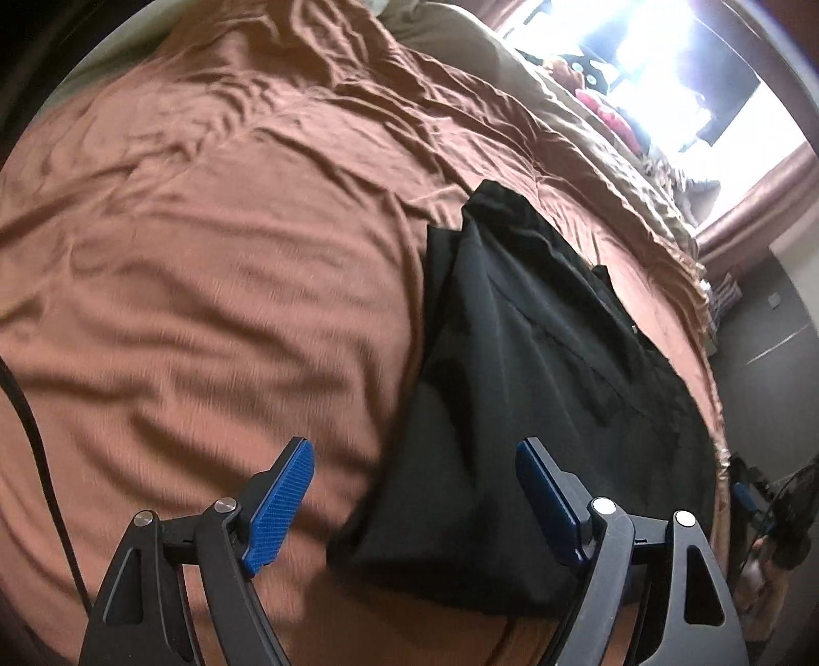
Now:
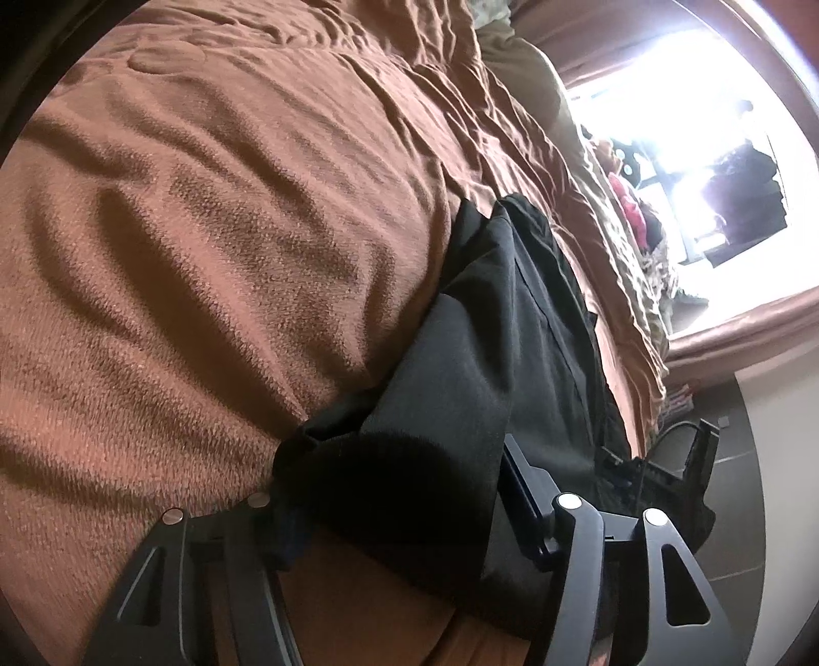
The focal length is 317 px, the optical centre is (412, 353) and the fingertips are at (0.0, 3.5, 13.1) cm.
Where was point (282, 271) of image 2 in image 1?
[289, 412]
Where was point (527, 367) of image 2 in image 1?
[529, 394]
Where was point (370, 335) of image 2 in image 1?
[378, 427]
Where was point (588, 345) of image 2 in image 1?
[603, 313]
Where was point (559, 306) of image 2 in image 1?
[559, 291]
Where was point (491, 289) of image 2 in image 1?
[459, 365]
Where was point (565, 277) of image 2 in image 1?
[561, 254]
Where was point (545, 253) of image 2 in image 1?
[530, 242]
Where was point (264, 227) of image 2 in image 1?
[259, 383]
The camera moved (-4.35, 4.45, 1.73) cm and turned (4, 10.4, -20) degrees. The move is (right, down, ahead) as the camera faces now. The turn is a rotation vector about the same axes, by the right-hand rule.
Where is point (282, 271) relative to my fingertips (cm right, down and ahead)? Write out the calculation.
In image 1: (289, 412)
Lens distortion: too large to triangulate
Depth by eye ≈ 11.4 cm
Right of the camera ≈ -5.1 cm
Down from the camera ≈ -3.2 cm
From the fingertips = (right, down, depth) - fingertips = (-5.1, -3.2, 11.4) - (0.0, 3.5, 13.1) = (-5.1, -6.7, -1.7) cm
Would closing now pinch that exact spot? no
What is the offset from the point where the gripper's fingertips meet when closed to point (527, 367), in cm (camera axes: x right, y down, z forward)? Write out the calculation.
In image 1: (529, 394)
Lens distortion: small
Corrected for the turn = (529, 394) rotated by (-4, -10.4, 20) degrees = (446, 441)
Parallax in x = 446 - 527 = -81 px
Pixels from centre = 446 - 412 = 34 px
Depth = (focal length · move right - pixels from centre · move ahead) / parallax = (317 · (-4.35) - 34 · 1.73) / (-81) = (-1378.95 - 58.82) / (-81) = -1437.77 / (-81) = 17.8 cm
Right of the camera ≈ 6.8 cm
Down from the camera ≈ 0.8 cm
From the fingertips = (right, down, depth) - fingertips = (6.8, 0.8, 17.8) - (0.0, 3.5, 13.1) = (6.8, -2.7, 4.7) cm
Would closing now pinch that exact spot? no
